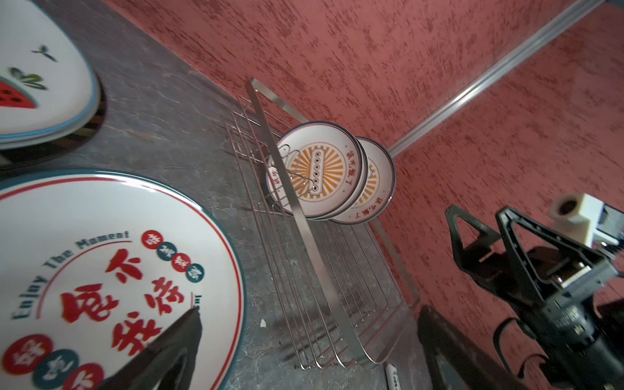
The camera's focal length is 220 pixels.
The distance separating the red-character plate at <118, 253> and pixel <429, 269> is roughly 83.4 cm.
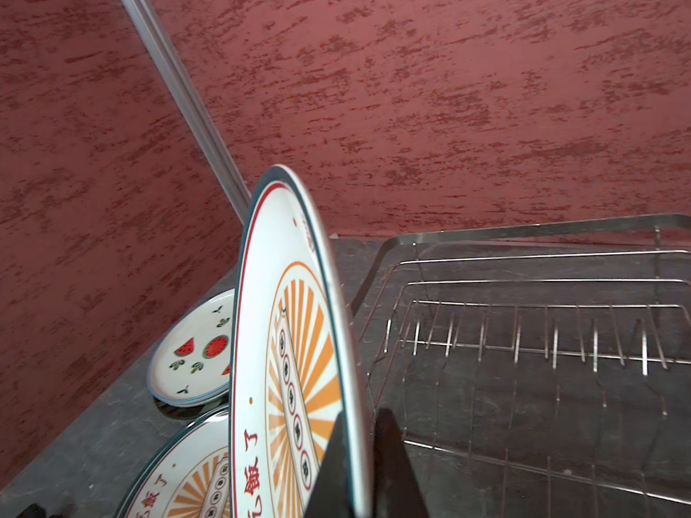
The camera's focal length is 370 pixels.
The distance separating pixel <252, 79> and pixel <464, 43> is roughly 38.7 cm.
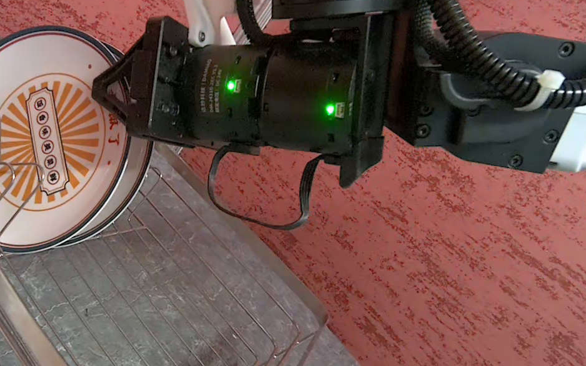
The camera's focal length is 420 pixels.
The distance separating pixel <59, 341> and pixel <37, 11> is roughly 44.8 cm.
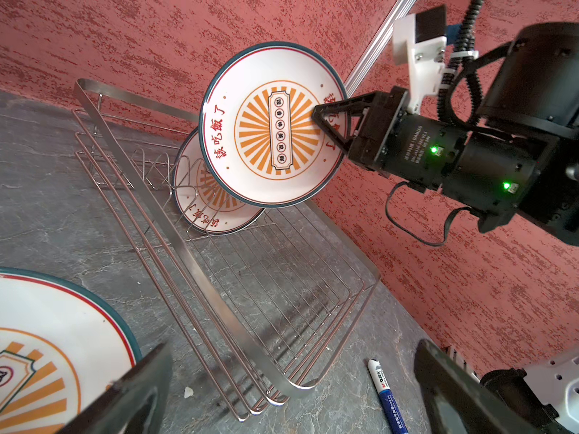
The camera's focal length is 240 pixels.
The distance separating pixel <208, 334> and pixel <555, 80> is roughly 36.1 cm.
